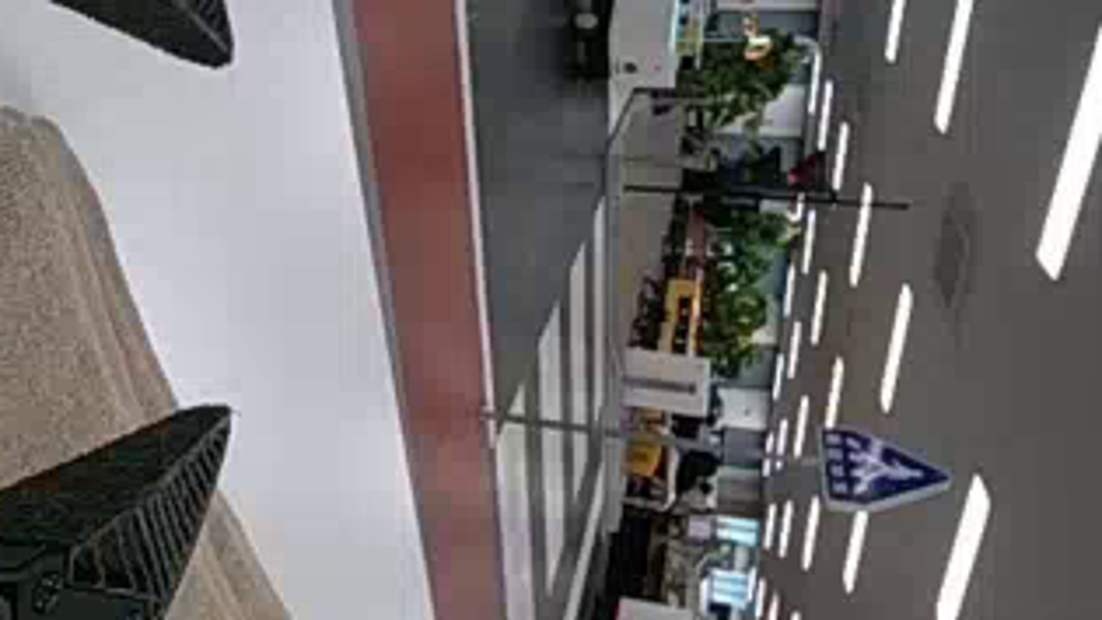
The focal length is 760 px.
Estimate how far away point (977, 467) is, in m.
4.696
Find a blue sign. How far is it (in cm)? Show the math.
Location: (879, 478)
Edges: (823, 469), (942, 469)
Size in pixels = 942 − 823 = 119 px
True size ≈ 47.0 cm
Depth = focal length × true size / size in pixels = 760 × 47.0 / 119 = 300.2 cm
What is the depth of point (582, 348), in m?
6.149
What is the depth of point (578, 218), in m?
5.723
